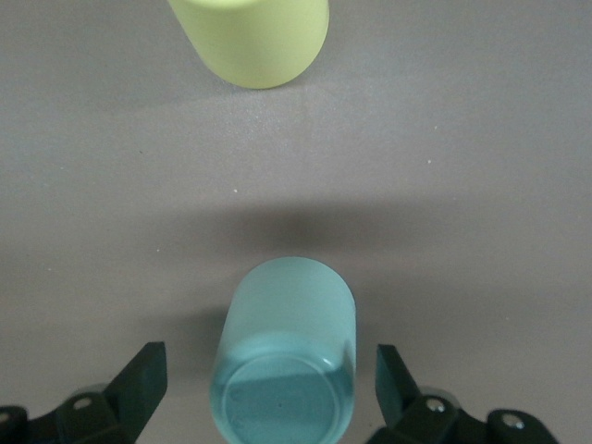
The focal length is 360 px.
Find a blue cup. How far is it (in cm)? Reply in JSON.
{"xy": [282, 388], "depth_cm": 12.6}
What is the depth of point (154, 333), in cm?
21.8
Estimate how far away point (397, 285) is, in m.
0.209
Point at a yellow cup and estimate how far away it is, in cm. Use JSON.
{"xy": [257, 43], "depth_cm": 14.6}
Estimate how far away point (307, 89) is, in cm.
19.5
